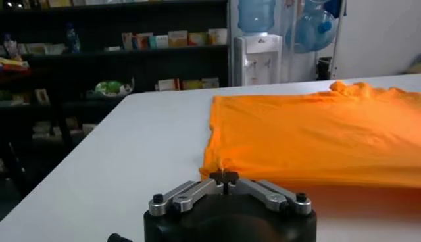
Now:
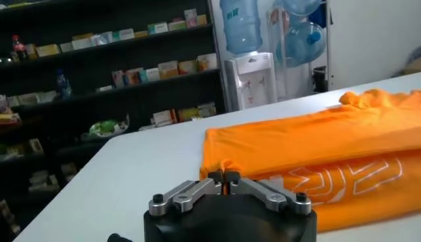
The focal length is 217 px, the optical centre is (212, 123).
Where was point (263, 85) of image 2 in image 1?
[268, 67]
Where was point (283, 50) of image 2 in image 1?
[293, 35]
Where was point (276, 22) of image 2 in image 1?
[291, 6]
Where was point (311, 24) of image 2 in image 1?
[325, 12]
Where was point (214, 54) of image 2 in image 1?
[225, 30]
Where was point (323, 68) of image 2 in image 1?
[329, 58]
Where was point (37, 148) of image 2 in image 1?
[42, 99]
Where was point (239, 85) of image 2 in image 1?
[245, 64]
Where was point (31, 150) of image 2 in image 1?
[36, 100]
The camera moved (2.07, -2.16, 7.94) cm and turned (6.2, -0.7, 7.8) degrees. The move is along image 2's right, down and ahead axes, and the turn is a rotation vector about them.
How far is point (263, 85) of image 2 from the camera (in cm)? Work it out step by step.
In image 1: (268, 67)
Lens distortion: small
With the camera's turn undone = (268, 67) rotated by (-6.2, 0.7, -7.8) degrees = (263, 84)
Disparity in y = 84 − 85 = -1 px, too small to triangulate
Depth by eye ≈ 157.6 cm
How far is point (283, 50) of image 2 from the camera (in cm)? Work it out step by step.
In image 1: (293, 35)
Lens distortion: small
With the camera's turn undone = (293, 35) rotated by (-6.2, 0.7, -7.8) degrees = (282, 51)
Disparity in x = 282 − 283 = -1 px, too small to triangulate
Depth by eye ≈ 158.8 cm
